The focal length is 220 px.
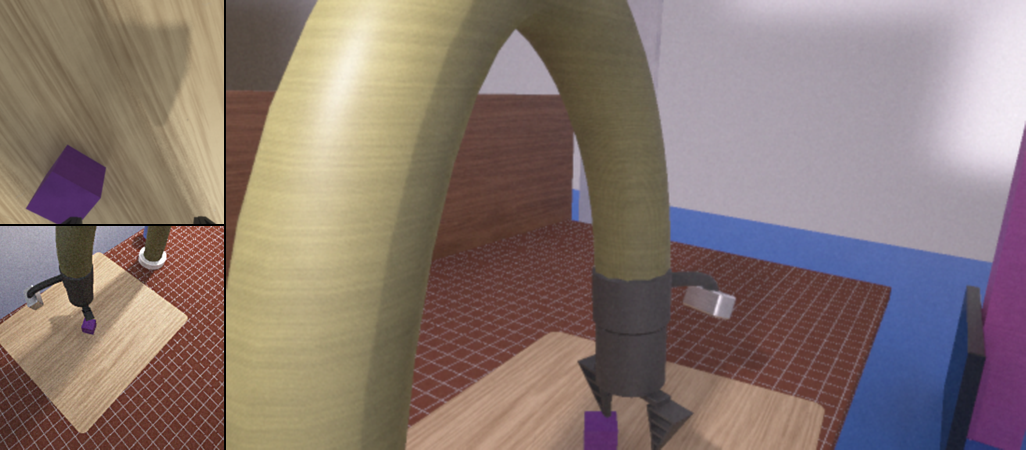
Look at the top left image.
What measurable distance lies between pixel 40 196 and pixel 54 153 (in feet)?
0.11

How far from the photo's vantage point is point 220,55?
0.13 metres

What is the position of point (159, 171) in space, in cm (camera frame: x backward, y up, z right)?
(-15.9, -4.4, 3.6)

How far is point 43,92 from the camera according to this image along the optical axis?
0.477ft

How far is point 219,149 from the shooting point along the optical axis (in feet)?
0.49

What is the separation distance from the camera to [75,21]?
0.427 feet

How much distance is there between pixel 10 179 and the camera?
0.556 feet

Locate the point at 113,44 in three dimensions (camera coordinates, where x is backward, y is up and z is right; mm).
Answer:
(-132, 40, 1)

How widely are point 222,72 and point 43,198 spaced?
0.13 meters

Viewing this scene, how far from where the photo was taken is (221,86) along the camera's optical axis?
0.14 metres

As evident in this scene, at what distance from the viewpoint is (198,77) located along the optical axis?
13.4 cm

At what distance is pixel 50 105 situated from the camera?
0.486 feet

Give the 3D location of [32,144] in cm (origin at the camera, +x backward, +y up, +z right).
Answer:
(-15.8, -2.2, -5.4)

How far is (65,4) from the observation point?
0.13m

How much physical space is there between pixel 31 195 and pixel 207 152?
0.446 feet
